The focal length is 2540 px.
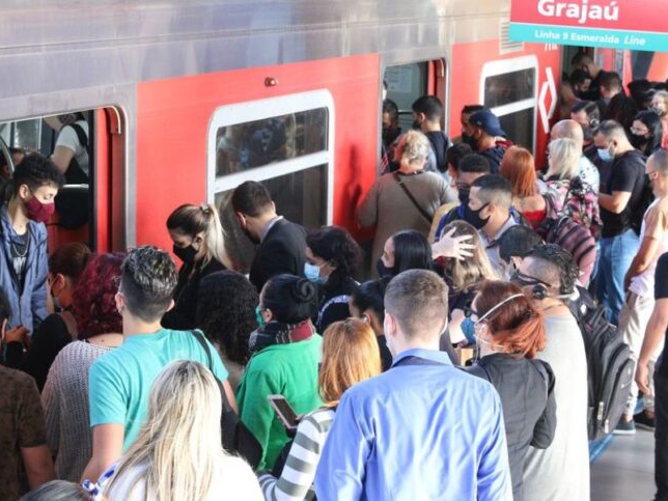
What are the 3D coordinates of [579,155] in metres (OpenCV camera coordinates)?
(1.35, -0.52, 13.99)

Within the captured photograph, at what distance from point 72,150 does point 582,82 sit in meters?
9.69

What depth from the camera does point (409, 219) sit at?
44.5ft

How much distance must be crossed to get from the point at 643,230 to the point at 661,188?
0.35 meters

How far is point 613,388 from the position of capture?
9672 mm

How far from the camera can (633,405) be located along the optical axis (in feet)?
45.6

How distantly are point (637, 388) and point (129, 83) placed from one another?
528 centimetres

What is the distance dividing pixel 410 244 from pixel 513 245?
65 centimetres

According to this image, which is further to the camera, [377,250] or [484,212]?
[377,250]

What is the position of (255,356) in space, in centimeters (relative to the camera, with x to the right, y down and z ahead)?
(-24, 32, 778)

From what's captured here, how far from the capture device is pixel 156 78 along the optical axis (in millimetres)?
9792

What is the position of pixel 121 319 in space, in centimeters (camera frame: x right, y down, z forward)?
(-66, 22, 791)

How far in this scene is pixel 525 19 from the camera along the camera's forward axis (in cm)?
1422

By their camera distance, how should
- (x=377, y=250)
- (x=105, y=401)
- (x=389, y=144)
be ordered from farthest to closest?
(x=389, y=144)
(x=377, y=250)
(x=105, y=401)

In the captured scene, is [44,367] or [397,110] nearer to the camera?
[44,367]

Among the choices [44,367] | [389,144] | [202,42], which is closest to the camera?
[44,367]

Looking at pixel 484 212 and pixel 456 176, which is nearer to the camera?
pixel 484 212

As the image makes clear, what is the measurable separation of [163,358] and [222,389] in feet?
1.35

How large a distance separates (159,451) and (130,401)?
1.62 meters

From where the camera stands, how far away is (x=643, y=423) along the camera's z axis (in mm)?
14091

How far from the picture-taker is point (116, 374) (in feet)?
23.0

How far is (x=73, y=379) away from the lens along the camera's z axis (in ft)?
25.5

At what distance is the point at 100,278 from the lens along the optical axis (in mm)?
7897
